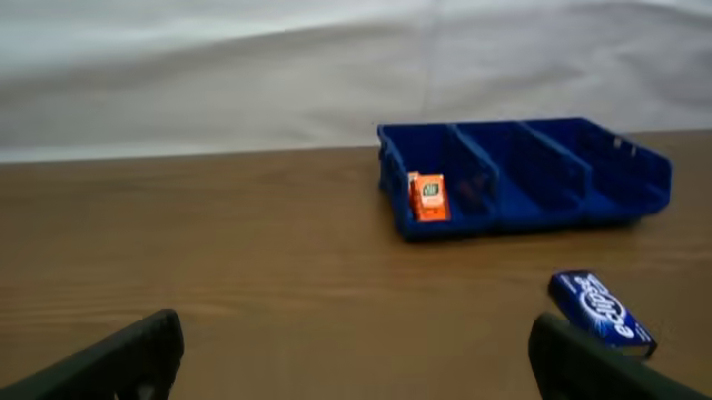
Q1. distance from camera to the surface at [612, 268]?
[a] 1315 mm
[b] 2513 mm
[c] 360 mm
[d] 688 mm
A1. [c] 360 mm

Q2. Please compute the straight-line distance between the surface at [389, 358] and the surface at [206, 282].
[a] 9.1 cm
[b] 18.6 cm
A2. [b] 18.6 cm

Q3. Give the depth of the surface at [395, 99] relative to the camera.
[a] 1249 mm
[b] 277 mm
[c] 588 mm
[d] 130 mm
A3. [c] 588 mm

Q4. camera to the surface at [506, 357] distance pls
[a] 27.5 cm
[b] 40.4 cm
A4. [a] 27.5 cm

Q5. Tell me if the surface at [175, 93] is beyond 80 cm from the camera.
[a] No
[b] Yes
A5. [a] No

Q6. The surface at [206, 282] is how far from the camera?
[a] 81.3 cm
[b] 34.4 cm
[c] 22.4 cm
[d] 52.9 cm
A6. [b] 34.4 cm

